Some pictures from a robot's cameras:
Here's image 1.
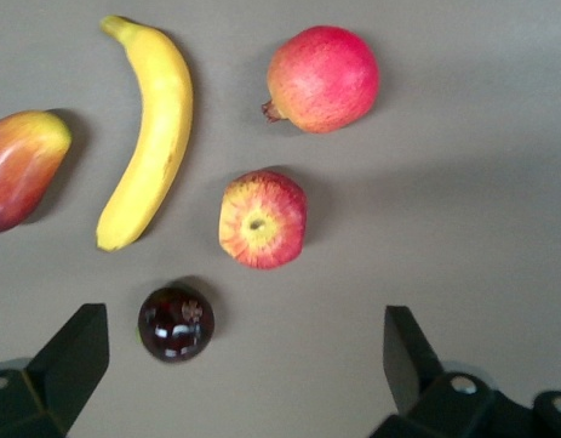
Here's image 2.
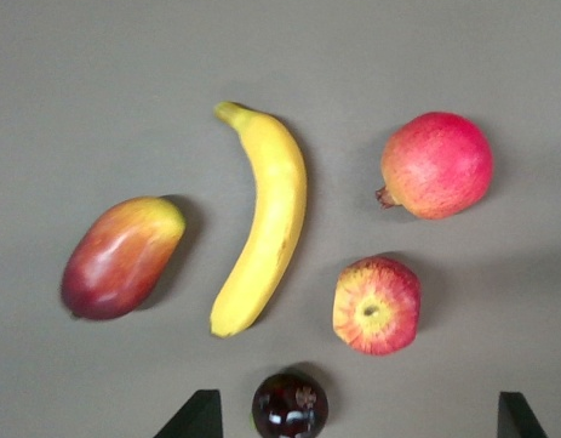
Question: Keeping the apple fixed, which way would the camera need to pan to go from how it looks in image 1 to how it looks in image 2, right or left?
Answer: left

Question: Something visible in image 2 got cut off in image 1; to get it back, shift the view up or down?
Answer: up

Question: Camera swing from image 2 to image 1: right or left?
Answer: right

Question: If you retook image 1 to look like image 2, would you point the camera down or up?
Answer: up

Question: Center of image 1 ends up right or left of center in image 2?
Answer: right

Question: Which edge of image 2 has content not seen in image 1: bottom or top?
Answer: top

